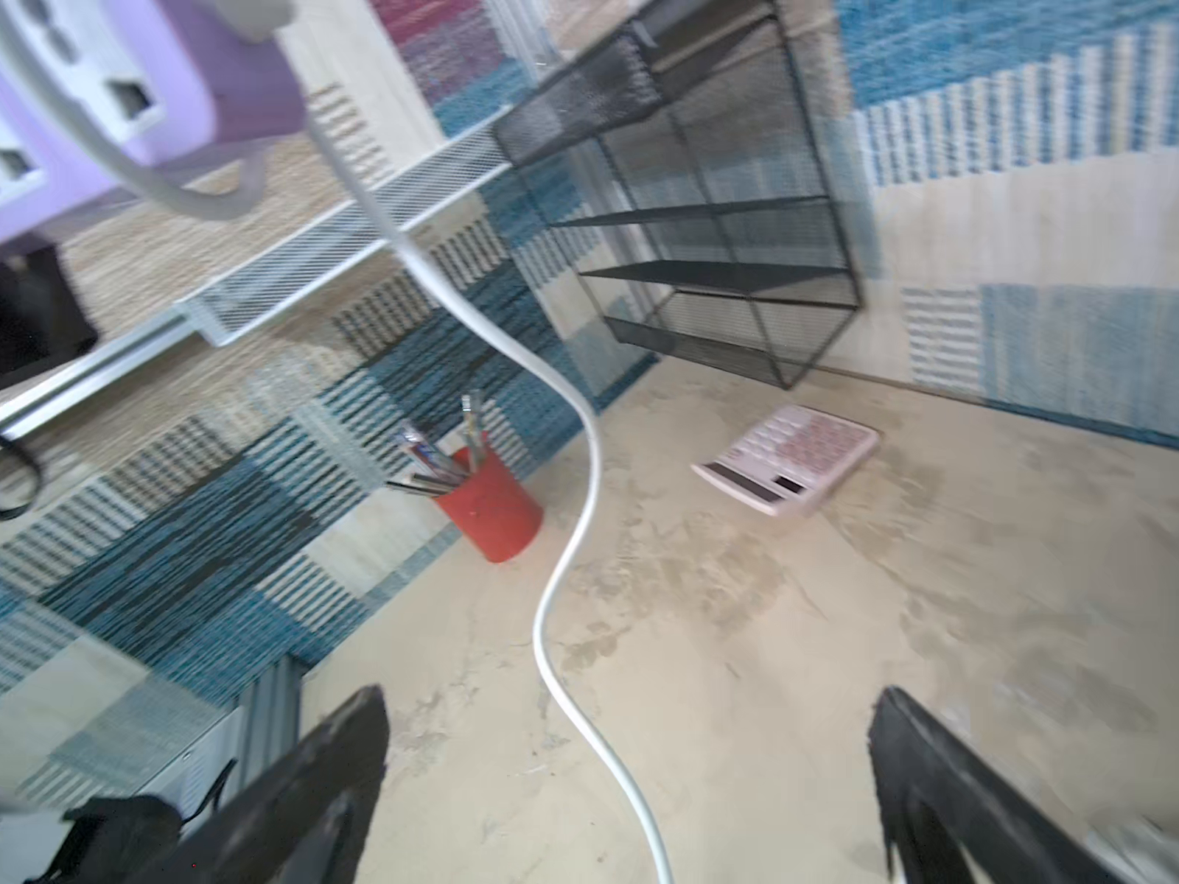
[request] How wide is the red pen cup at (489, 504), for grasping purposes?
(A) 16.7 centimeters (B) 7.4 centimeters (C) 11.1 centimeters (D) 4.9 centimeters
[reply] C
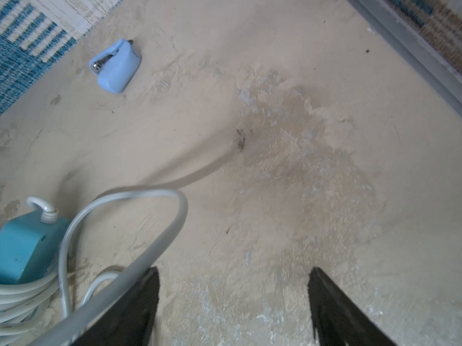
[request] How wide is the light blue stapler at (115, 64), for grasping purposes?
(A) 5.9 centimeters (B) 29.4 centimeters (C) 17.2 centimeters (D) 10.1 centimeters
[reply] A
